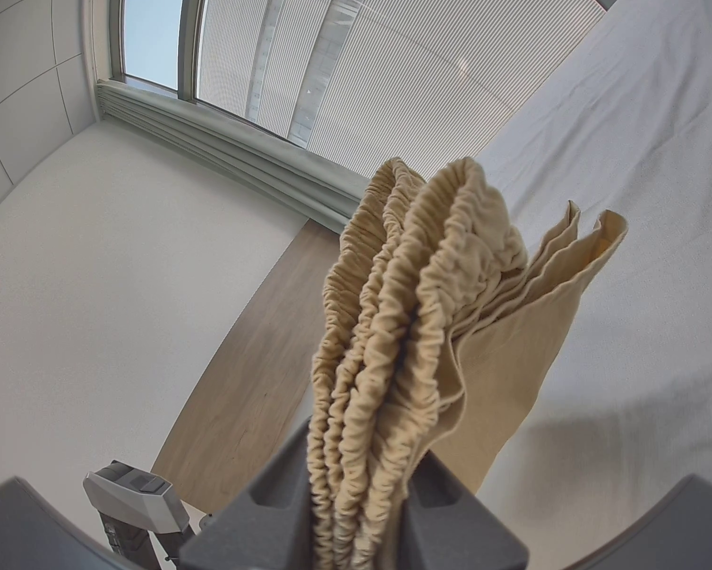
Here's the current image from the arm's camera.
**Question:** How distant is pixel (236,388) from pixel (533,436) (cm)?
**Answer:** 94.1 centimetres

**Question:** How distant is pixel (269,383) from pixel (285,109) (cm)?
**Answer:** 130.5 centimetres

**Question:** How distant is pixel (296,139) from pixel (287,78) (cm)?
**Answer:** 32.2 centimetres

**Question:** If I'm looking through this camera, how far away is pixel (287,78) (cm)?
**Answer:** 94.6 centimetres

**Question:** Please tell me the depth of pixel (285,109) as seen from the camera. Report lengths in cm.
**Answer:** 107.4 centimetres

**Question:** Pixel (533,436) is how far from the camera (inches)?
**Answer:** 8.2 inches

